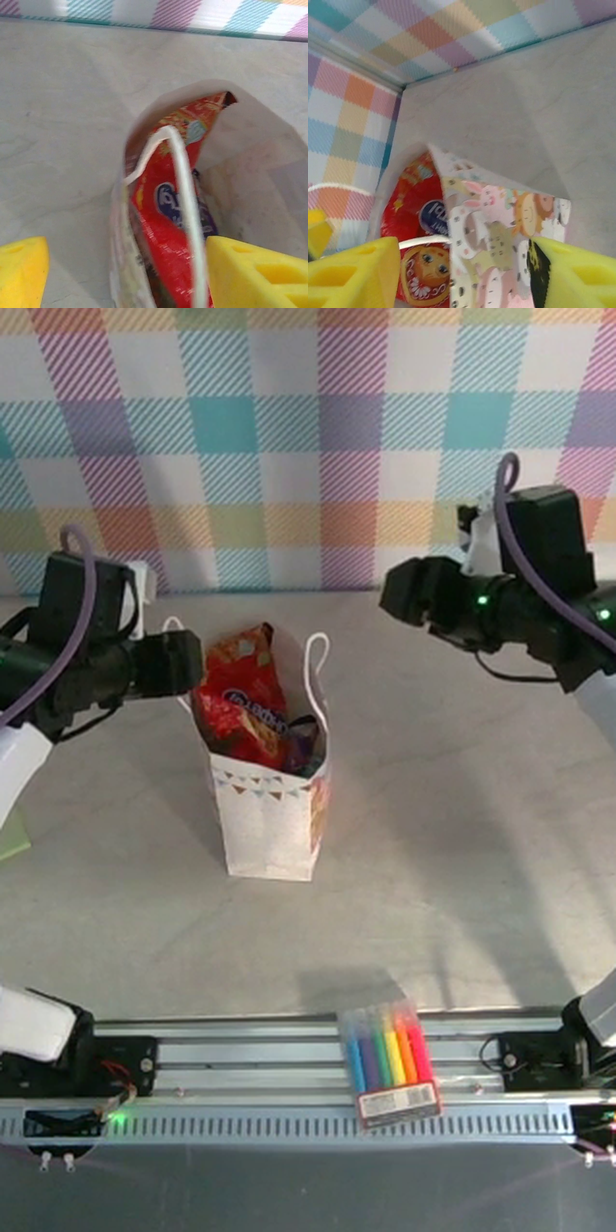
Prompt: Is it a move to the right to line the TCP up with the red packet at (170, 192)? (Y/N)
Response: Y

Prompt: Given the gripper's current pointing direction, how far ahead of the fingertips is the red packet at (170, 192), in mm?
Response: 117 mm in the pointing direction.

